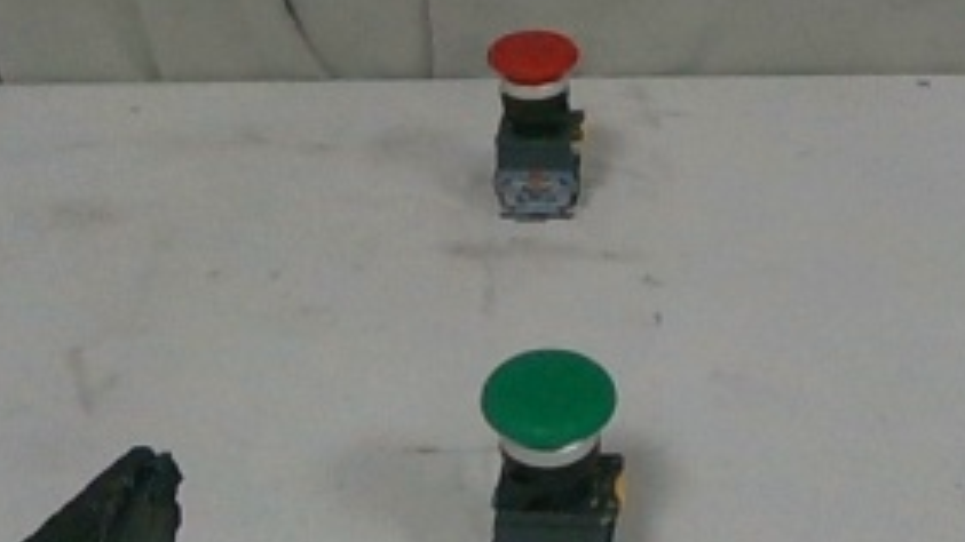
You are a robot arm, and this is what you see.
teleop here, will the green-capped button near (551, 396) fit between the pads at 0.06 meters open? yes
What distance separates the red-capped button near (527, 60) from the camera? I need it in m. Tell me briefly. Roughly 0.572 meters from the viewpoint.
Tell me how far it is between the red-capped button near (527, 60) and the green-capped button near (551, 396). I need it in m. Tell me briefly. Around 0.214 meters, point to point.
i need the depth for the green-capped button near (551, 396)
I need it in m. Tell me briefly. Roughly 0.387 meters.
